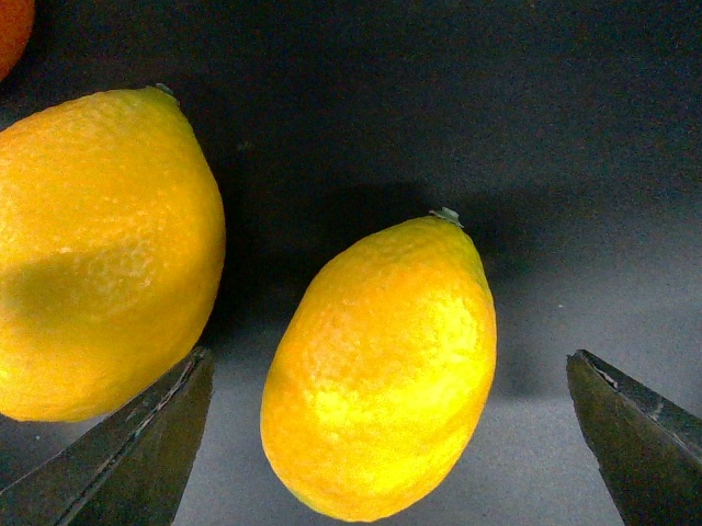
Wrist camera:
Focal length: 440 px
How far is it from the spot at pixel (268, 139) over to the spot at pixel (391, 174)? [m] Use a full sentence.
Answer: The segment joining the spot at pixel (268, 139) and the spot at pixel (391, 174) has a length of 0.044 meters.
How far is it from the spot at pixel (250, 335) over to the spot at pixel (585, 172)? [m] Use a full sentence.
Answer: The segment joining the spot at pixel (250, 335) and the spot at pixel (585, 172) has a length of 0.125 meters.
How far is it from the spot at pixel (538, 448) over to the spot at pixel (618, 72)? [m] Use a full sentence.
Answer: The segment joining the spot at pixel (538, 448) and the spot at pixel (618, 72) has a length of 0.128 meters.
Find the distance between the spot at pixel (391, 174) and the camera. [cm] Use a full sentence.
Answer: The spot at pixel (391, 174) has a depth from the camera of 14.7 centimeters.
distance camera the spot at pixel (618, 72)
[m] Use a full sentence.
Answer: From where the picture was taken, the spot at pixel (618, 72) is about 0.141 meters away.
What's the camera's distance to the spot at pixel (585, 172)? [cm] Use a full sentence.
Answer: In this image, the depth of the spot at pixel (585, 172) is roughly 14.3 centimeters.
